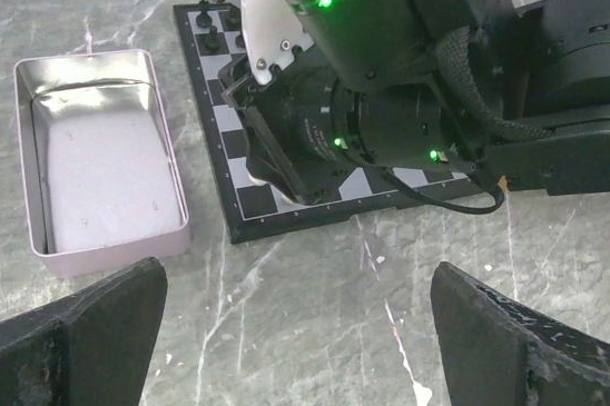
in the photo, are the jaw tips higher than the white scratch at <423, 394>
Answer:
Yes.
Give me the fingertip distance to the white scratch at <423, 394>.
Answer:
Roughly 31.0 cm.
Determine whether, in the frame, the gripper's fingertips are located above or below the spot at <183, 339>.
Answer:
Above.
